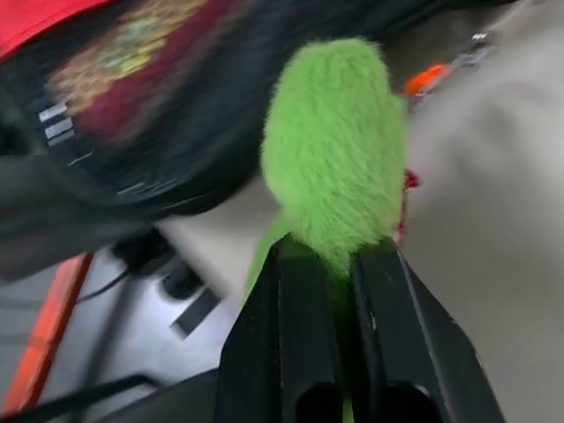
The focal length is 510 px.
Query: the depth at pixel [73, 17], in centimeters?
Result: Around 16.4 cm
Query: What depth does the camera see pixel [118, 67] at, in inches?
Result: Around 6.2 in
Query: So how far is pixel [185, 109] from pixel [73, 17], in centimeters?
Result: Around 5.6 cm
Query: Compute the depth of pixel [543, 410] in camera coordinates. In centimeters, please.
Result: Around 13.3 cm
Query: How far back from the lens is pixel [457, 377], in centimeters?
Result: Around 6.4 cm
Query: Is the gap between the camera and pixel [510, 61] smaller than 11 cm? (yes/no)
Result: No
